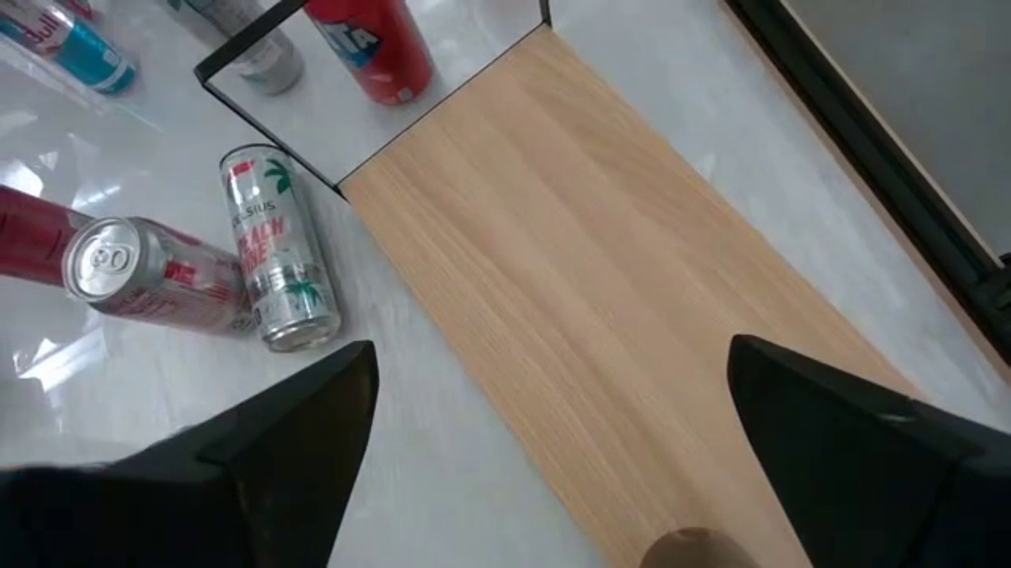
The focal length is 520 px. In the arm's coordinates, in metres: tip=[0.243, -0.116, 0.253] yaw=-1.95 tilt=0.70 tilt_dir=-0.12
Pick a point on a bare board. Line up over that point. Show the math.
Bare board: pixel (634, 270)
Where the gripper would land: (591, 421)
Gap right in the image ≈ 0.031 m
Gap up in the image ≈ 0.094 m
Image right, in the arm's axes = (cos(yaw), sin(yaw)) = (cos(-1.95), sin(-1.95)) = (-0.370, -0.929)
Image up, in the arm's axes = (-sin(yaw), cos(yaw)) = (0.929, -0.370)
Move = gap right * image right + gap up * image up = 0.031 * (-0.370, -0.929) + 0.094 * (0.929, -0.370) = (0.076, -0.064) m
Target = tip + move = (0.243, -0.116) + (0.076, -0.064) = (0.319, -0.180) m
Length of the move = sqrt(0.076^2 + (-0.064)^2) = 0.099 m
Already lined up (within 0.02 m)? 0.099 >= 0.02, so no
